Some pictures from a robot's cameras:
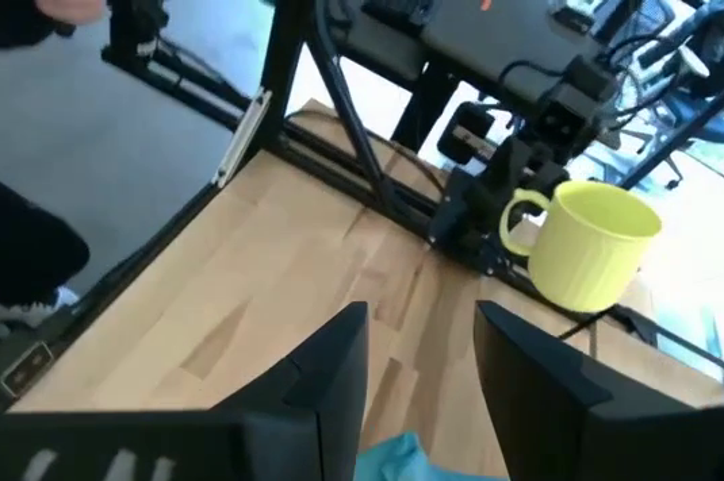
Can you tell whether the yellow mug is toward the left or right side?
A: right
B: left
A
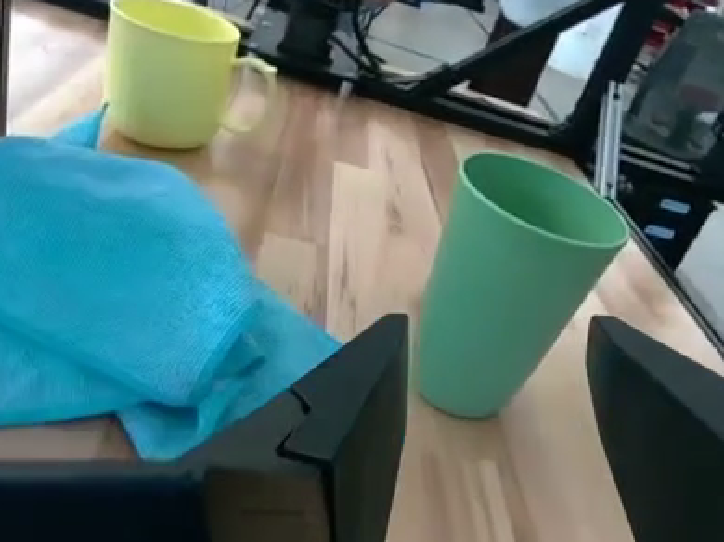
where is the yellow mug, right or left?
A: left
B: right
A
